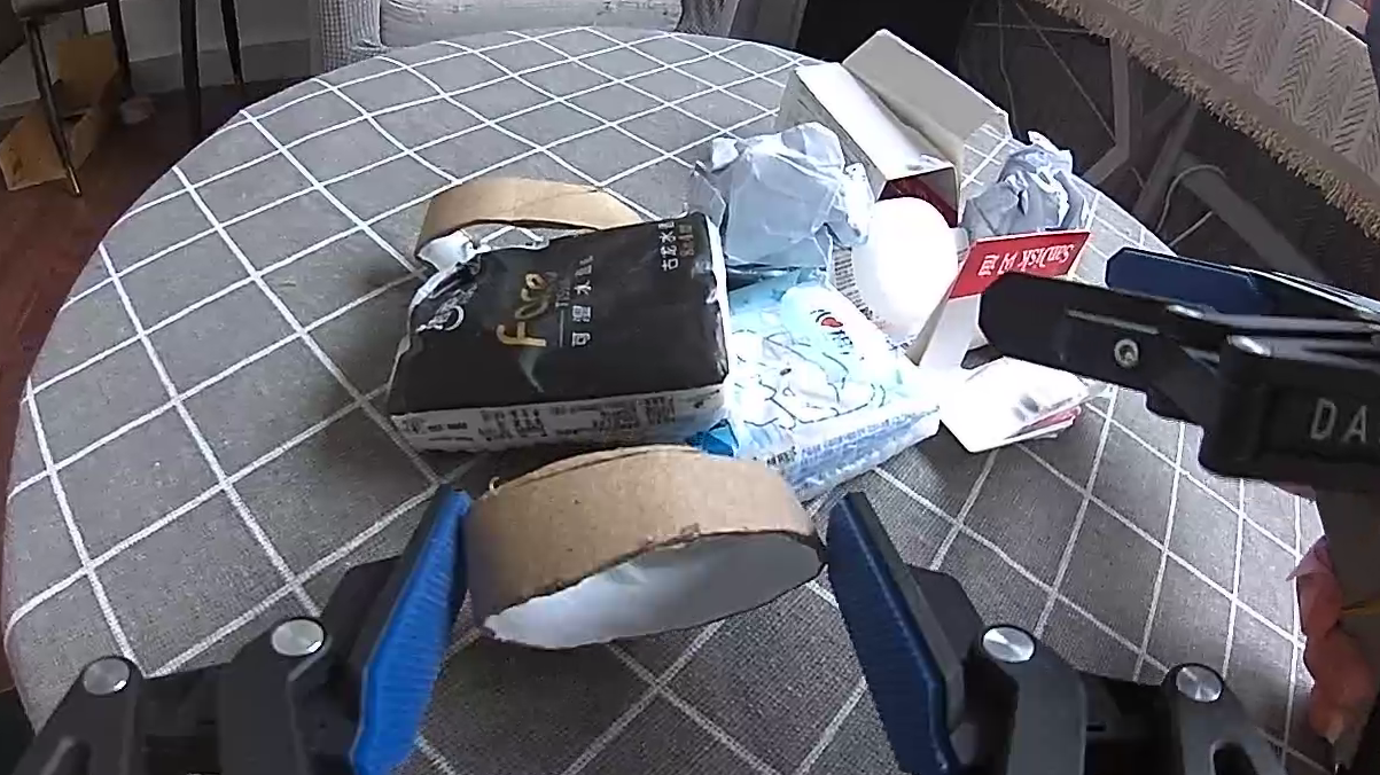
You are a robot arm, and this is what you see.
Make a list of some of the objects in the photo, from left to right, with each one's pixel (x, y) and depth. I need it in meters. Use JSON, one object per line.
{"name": "black bag", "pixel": [616, 336], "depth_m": 0.142}
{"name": "crumpled white paper", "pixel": [785, 200], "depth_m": 0.172}
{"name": "blue tissue pack", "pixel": [816, 393], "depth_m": 0.160}
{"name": "white cardboard box", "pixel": [893, 110], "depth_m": 0.253}
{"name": "crumpled white paper", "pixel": [1038, 190], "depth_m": 0.221}

